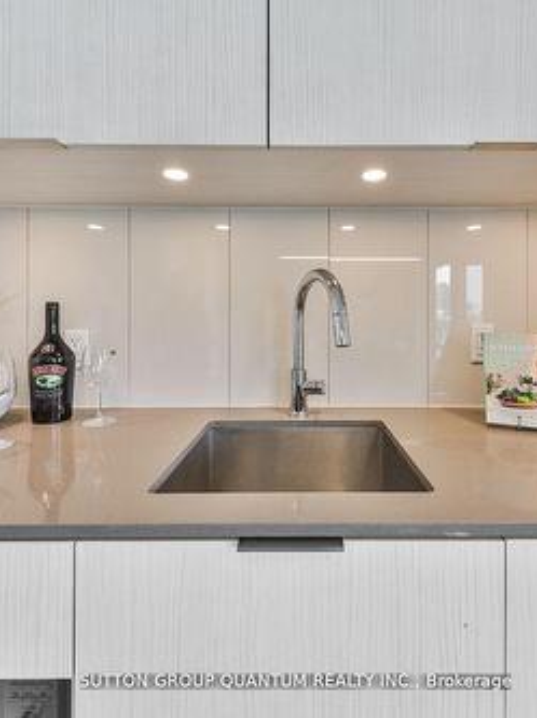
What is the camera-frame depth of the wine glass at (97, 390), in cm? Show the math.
Opposite edges: (99, 349), (97, 427)
Real size across the view: about 21.6 cm
Size in the image = sqrt((99 - 97)^2 + (427 - 349)^2) = 78 px
Focal length: about 480 px
Depth = focal length * real size / size in the image = 480 * 21.6 / 78 = 132.9 cm
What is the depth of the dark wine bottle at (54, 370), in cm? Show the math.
Opposite edges: (51, 300), (51, 423)
Real size across the view: about 31.2 cm
Size in the image = 423 - 300 = 123 px
Depth = focal length * real size / size in the image = 480 * 31.2 / 123 = 121.8 cm
